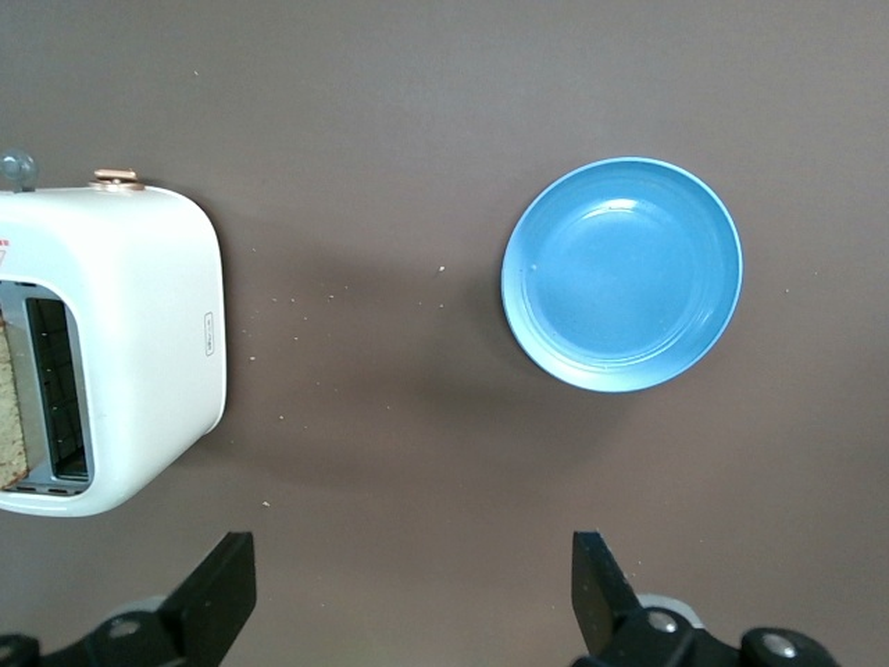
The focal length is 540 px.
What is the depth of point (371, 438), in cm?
52.8
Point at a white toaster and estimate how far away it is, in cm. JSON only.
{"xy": [124, 346], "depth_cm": 34.9}
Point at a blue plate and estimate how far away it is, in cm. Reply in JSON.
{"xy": [621, 273], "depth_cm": 46.6}
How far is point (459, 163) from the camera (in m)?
0.453
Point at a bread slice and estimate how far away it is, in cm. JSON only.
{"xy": [13, 410], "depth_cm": 35.3}
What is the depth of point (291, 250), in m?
0.479
